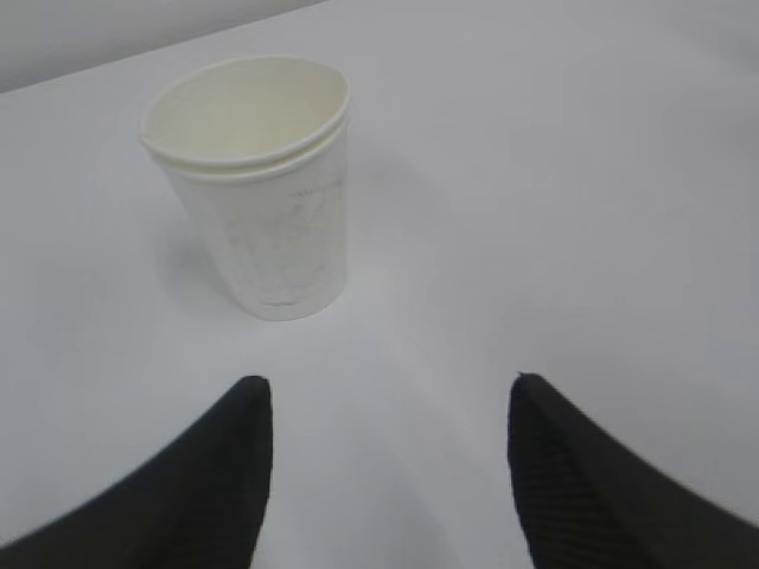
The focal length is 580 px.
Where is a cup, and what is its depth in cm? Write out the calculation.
Pixel: (243, 135)
Opposite edges: (242, 304), (245, 58)
Size in pixels = √((245 − 242)² + (304 − 58)²) = 246 px
Real size ≈ 9.9 cm
Depth = focal length × real size ÷ size in pixels = 580 × 9.9 ÷ 246 = 23.3 cm
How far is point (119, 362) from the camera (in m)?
0.239
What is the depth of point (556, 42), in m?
0.423
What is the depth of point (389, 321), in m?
0.246
